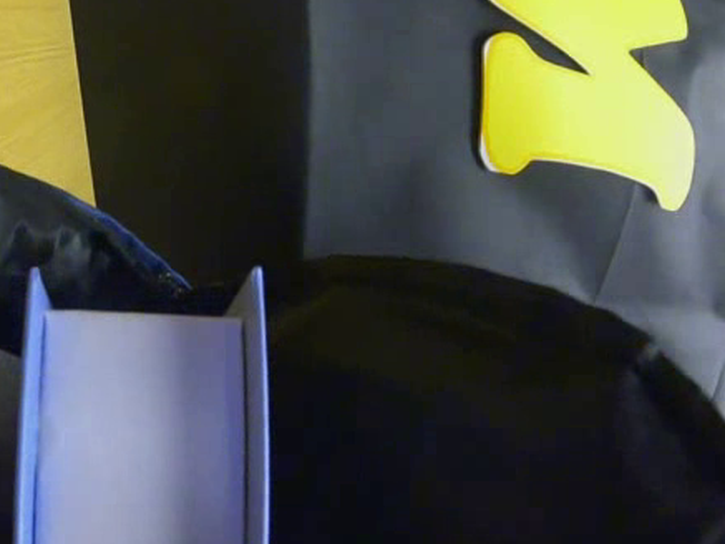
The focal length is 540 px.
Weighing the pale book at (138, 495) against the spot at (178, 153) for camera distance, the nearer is the pale book at (138, 495).
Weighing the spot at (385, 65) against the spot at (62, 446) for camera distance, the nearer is the spot at (62, 446).
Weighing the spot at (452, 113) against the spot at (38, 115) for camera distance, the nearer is the spot at (38, 115).
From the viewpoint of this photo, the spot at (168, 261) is 0.46 m away.
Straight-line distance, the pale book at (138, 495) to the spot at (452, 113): 0.43 m.
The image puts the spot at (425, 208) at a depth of 0.47 m.
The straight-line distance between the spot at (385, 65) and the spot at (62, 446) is 0.40 m.
